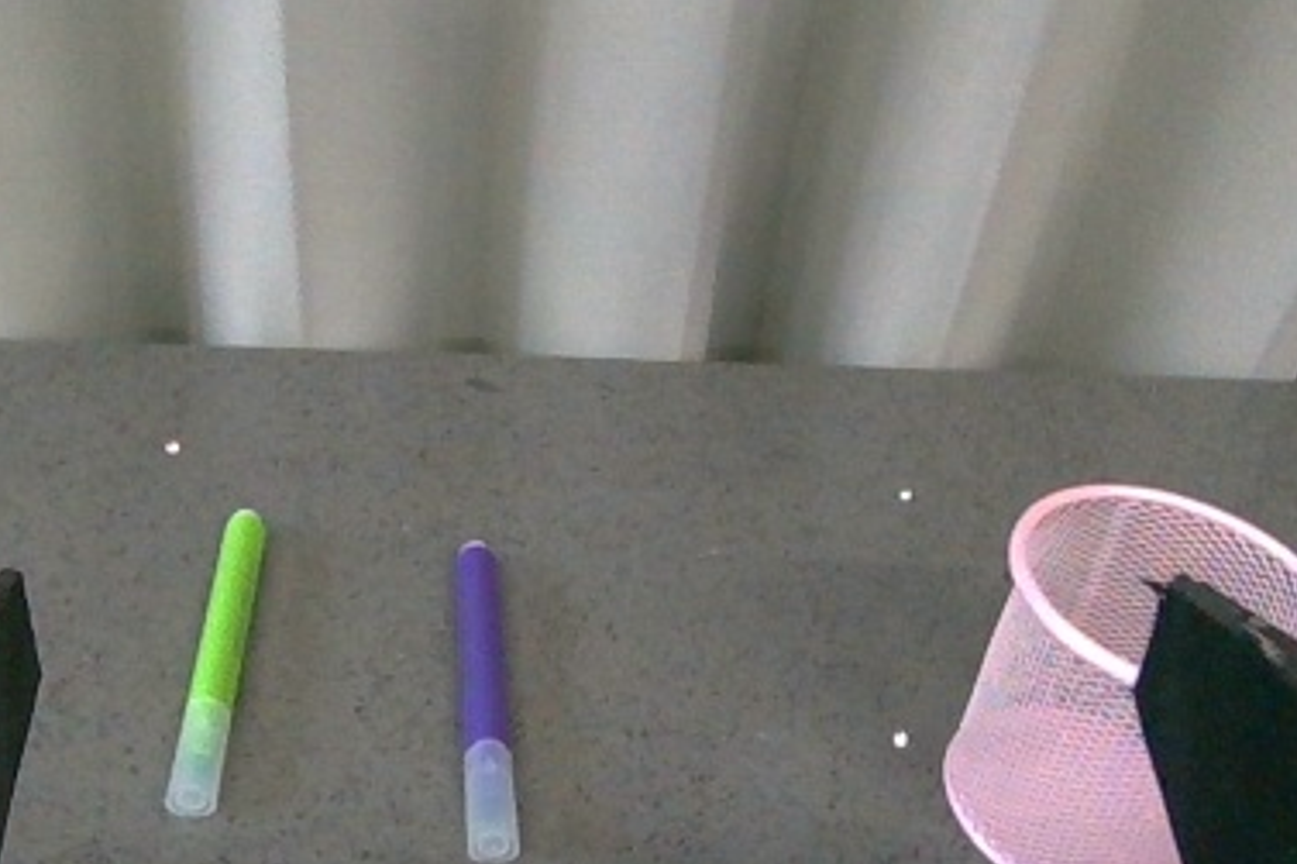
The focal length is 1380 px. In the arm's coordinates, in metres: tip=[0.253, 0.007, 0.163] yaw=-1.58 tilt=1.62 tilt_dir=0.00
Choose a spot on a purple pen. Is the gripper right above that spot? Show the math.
Purple pen: pixel (486, 710)
Going straight down, the gripper lands: below the image
Gap right in the image ≈ 0.010 m
Gap up in the image ≈ 0.265 m
Image right, in the arm's axes = (cos(yaw), sin(yaw)) = (cos(-1.58), sin(-1.58)) = (-0.009, -1.000)
Image up, in the arm's axes = (-sin(yaw), cos(yaw)) = (1.000, -0.009)
Move = gap right × image right + gap up × image up = 0.010 × (-0.009, -1.000) + 0.265 × (1.000, -0.009) = (0.265, -0.012) m
Target = tip + move = (0.253, 0.007) + (0.265, -0.012) = (0.518, -0.005) m
Distance to move = √(0.265² + (-0.012)²) = 0.265 m
Lined up (within 0.02 m)? 0.265 ≥ 0.02, so no
